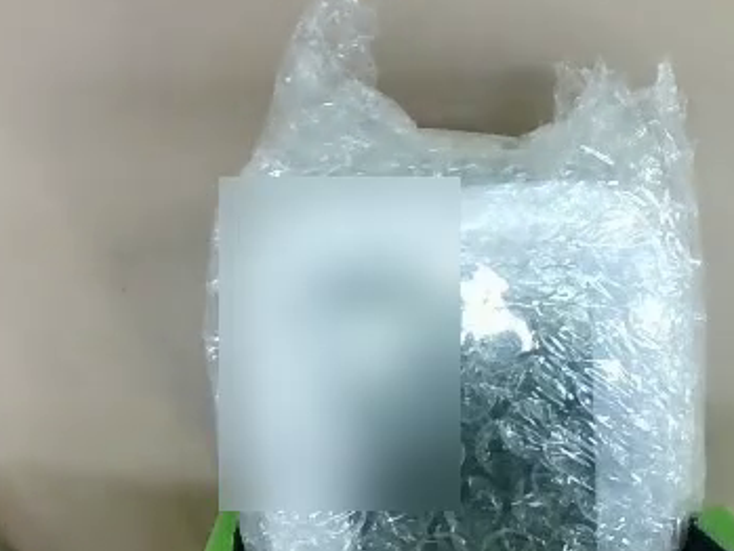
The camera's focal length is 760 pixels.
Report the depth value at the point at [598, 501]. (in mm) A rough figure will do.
115 millimeters

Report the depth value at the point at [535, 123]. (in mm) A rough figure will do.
160 millimeters

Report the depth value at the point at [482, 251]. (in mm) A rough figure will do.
112 millimeters

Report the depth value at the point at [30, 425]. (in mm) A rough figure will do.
176 millimeters

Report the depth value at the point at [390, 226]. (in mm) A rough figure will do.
113 millimeters

